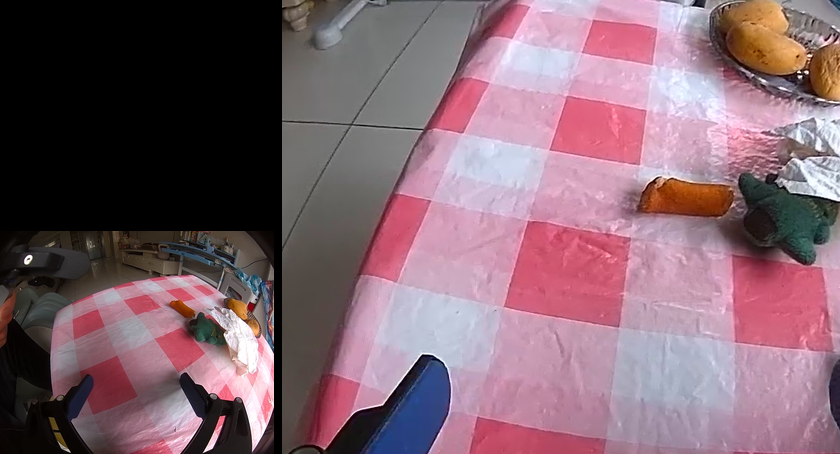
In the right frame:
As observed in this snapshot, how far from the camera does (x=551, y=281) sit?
0.761ft

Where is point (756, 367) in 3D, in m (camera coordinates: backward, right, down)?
(-0.204, 0.091, 0.067)

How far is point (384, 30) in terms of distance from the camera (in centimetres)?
116.9

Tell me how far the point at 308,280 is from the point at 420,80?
534mm

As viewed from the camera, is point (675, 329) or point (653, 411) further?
point (675, 329)

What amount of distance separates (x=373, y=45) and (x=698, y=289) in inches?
46.52

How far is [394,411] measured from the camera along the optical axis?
8.9 centimetres

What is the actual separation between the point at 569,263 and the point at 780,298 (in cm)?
11.3

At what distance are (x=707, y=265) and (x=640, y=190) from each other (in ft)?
0.196

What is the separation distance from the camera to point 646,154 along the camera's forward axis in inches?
11.32

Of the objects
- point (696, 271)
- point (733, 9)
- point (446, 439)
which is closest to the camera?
point (446, 439)

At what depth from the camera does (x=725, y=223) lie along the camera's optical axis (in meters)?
0.256

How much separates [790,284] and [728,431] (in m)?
0.091

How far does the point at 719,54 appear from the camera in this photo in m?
0.340

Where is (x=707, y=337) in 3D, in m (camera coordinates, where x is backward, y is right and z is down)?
(-0.214, 0.069, 0.053)

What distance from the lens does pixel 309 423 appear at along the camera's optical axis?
184mm

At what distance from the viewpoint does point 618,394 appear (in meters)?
0.198

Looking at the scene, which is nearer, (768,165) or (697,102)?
(768,165)

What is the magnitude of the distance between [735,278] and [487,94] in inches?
7.92

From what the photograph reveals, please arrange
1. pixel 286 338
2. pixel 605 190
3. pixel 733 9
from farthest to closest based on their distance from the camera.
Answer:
pixel 286 338
pixel 733 9
pixel 605 190

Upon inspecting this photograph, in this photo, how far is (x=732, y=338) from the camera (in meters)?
0.214

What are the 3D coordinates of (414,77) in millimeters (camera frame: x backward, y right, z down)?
(-1038, -352, -343)

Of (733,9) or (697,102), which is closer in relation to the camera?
(697,102)
